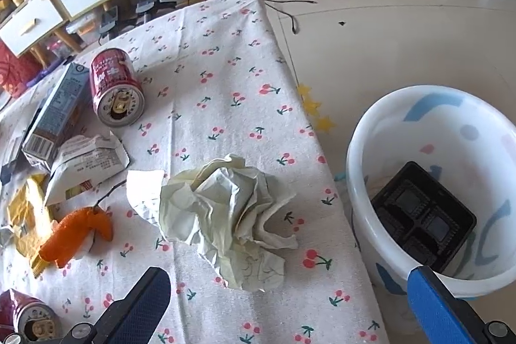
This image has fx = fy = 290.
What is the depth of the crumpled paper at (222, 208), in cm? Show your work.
Actual size ≈ 7.3 cm
Edge pixels: (177, 174), (276, 250)
Size in the image = √((276 − 177)² + (250 − 174)²) = 125 px
Depth = focal length × actual size ÷ size in the image = 290 × 7.3 ÷ 125 = 16.9 cm
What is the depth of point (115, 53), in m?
0.234
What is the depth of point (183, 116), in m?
0.234
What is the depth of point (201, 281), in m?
0.174
